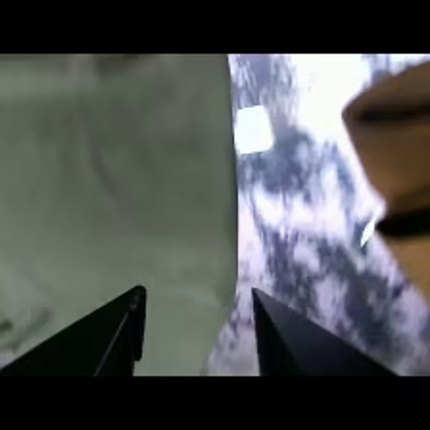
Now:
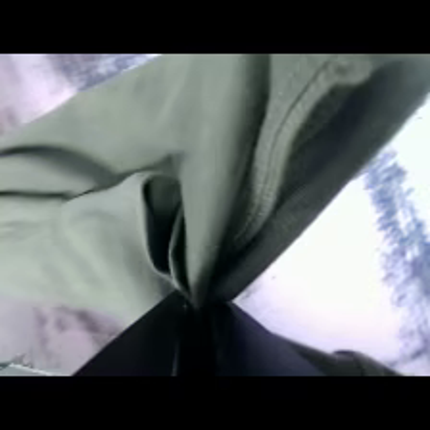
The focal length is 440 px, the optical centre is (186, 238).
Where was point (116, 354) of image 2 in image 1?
on the gripper
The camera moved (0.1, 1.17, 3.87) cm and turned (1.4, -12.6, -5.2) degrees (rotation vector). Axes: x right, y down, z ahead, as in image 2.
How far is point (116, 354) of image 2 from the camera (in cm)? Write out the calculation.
Same point in image 1: it moves with the camera, so can't triangulate
Depth ≈ 13.0 cm
